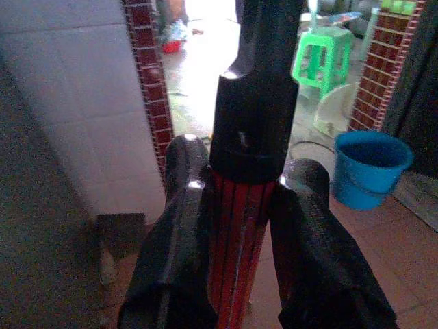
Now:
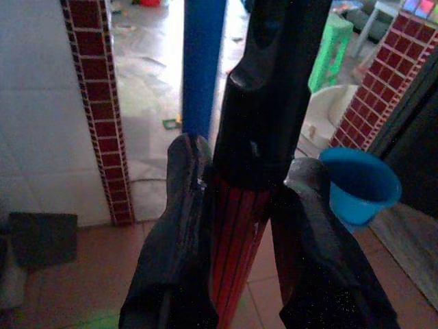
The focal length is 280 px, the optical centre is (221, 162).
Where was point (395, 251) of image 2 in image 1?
[422, 214]
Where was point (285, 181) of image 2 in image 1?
on the gripper
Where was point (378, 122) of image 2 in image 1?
[382, 104]
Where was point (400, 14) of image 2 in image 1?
[379, 14]
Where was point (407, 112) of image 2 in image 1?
[406, 91]
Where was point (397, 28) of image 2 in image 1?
[380, 25]
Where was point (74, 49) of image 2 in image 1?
[142, 81]
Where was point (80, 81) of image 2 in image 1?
[145, 102]
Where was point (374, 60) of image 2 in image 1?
[368, 55]
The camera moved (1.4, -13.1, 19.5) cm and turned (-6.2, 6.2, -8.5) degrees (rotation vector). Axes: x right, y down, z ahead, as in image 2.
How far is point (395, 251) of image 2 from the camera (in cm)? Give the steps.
Same point in image 1: (422, 214)
Lens distortion: small
Without the rotation = (422, 214) rotated by (6.2, -6.2, 8.5) degrees = (370, 205)
Shift in y = 205 − 251 = -46 px
Pixels from centre = 205 − 162 = 43 px
Depth = (focal length × move down − pixels from centre × move ahead) ÷ shift = (280 × (-13.1) − 43 × 19.5) ÷ (-46) = (-3668 − 838.5) ÷ (-46) = -4506.5 ÷ (-46) = 98.0 cm
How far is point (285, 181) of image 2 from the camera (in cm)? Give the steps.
Same point in image 1: it moves with the camera, so can't triangulate
Depth ≈ 8.5 cm
